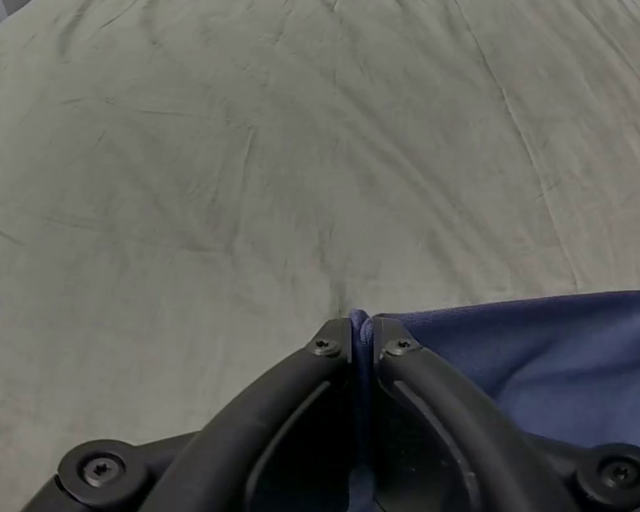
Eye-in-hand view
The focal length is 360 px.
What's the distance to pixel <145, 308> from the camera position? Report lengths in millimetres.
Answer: Approximately 191 mm.
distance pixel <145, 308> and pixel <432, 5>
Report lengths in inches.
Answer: Roughly 17.3 in in a straight line.
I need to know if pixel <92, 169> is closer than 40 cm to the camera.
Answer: yes
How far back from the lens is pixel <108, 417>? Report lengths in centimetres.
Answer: The camera is 16.2 cm from pixel <108, 417>.
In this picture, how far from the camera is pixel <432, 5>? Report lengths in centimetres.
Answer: 35.5 cm from the camera.
